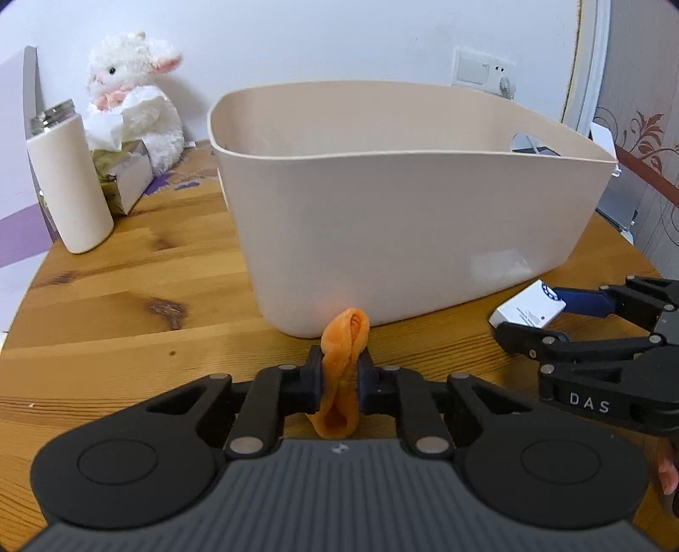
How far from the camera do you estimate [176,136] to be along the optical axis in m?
0.39

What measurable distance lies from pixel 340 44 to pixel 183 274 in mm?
452

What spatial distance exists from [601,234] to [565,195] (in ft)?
0.82

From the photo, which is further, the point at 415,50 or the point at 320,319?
the point at 415,50

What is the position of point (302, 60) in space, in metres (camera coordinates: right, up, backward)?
(-0.065, 0.357, -0.433)

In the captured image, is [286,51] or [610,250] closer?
[610,250]

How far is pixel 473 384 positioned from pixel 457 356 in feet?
0.32

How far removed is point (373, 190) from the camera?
112mm

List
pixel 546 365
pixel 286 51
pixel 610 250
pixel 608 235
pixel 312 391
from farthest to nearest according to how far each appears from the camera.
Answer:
pixel 286 51 > pixel 608 235 > pixel 610 250 > pixel 546 365 > pixel 312 391

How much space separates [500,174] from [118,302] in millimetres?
264

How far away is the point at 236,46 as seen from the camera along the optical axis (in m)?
0.39

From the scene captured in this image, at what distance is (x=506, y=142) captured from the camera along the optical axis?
29.2 centimetres

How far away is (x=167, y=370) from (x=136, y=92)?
0.36m

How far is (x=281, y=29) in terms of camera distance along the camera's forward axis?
386mm

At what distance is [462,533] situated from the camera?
0.113 feet

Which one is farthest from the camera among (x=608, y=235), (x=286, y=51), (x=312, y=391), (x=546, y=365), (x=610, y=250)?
(x=286, y=51)

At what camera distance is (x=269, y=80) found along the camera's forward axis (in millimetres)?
443

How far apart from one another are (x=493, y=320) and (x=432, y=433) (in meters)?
0.15

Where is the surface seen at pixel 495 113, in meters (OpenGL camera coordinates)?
(0.172, 0.183, -0.290)

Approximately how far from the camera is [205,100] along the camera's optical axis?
0.43 metres

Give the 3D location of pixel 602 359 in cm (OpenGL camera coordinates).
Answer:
(12.0, -3.8, -10.5)

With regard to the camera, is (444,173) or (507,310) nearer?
(444,173)

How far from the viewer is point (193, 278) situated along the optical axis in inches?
8.82
